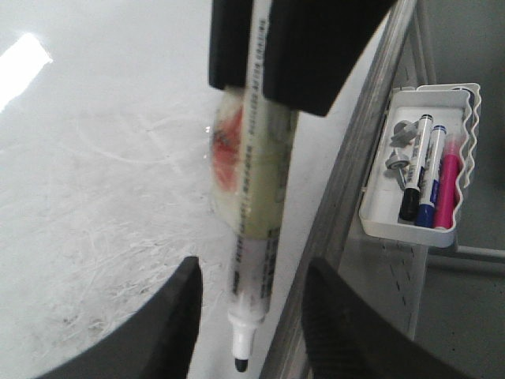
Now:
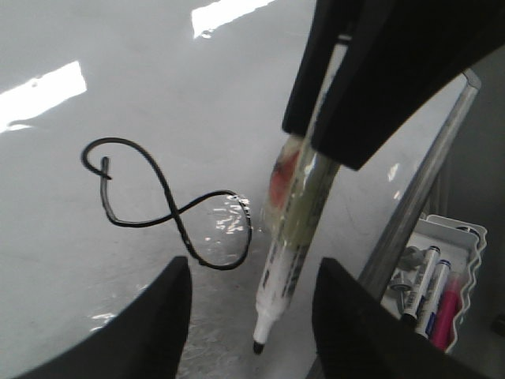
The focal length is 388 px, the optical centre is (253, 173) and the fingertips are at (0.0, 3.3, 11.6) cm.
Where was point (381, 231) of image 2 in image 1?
[354, 104]
